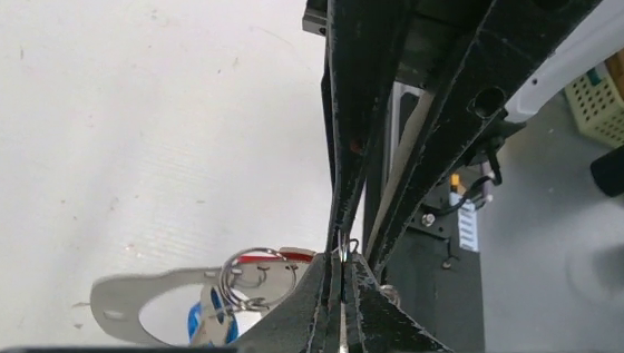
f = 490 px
Which object has the greater depth, the spot at pixel (582, 218) or the spot at pixel (553, 37)?
It would be the spot at pixel (582, 218).
closer to camera: the spot at pixel (370, 352) or the spot at pixel (386, 275)?
The spot at pixel (370, 352) sits closer.
Is the camera more than 21 centimetres away from the spot at pixel (429, 109)?
no
Where along the depth axis is the spot at pixel (547, 309), counting from the camera?
57.5 centimetres, roughly.
Distance from the spot at pixel (429, 109) to the spot at pixel (582, 218)?
approx 67.0 centimetres
I'd like the distance from the camera to the spot at pixel (74, 76).
Maybe 45.5 centimetres.
